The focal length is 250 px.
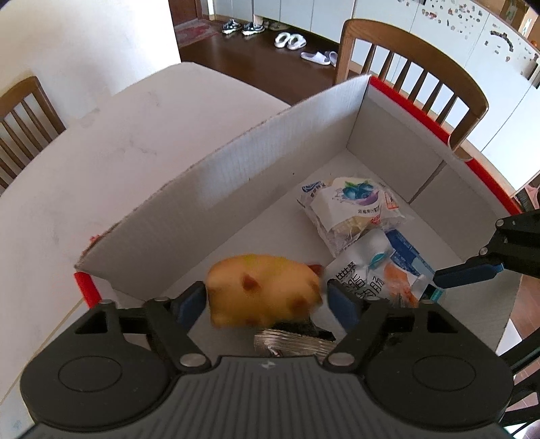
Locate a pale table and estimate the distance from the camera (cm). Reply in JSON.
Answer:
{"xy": [84, 162], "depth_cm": 27.7}

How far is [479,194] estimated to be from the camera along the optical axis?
0.535 feet

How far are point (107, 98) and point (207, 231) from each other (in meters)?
1.057

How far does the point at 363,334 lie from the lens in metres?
0.072

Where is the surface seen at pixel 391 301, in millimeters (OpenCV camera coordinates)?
(105, 66, 189)

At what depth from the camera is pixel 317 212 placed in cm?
20.4

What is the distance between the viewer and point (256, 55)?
1719 millimetres

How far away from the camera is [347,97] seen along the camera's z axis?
19.3 cm

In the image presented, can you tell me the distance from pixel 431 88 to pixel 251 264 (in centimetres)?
175.7

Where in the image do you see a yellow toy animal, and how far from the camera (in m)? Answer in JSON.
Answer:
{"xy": [263, 290], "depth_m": 0.125}

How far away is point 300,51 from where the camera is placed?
68.66 inches

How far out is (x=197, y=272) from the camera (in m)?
0.217

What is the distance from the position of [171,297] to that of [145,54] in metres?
1.103

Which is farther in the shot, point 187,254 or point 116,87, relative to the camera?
point 116,87

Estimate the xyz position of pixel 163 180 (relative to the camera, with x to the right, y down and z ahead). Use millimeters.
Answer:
(-116, -48, 264)

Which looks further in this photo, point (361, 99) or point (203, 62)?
point (203, 62)

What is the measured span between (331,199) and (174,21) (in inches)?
118.30

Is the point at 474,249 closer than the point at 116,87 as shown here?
Yes

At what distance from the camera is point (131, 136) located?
29.5cm
